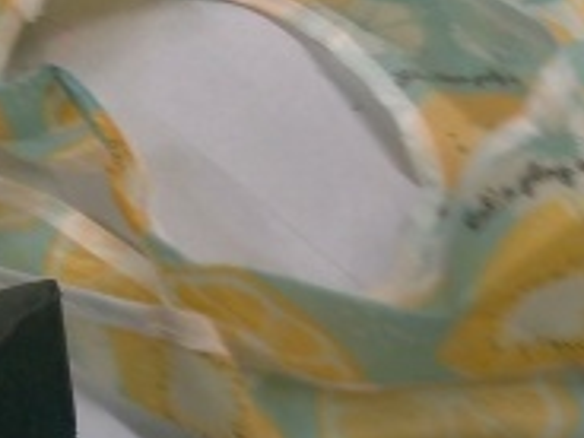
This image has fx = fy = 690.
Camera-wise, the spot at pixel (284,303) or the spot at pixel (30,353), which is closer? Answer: spot at pixel (30,353)
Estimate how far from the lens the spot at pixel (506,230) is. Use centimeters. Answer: 11.9
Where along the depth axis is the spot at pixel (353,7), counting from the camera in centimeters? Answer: 24.2
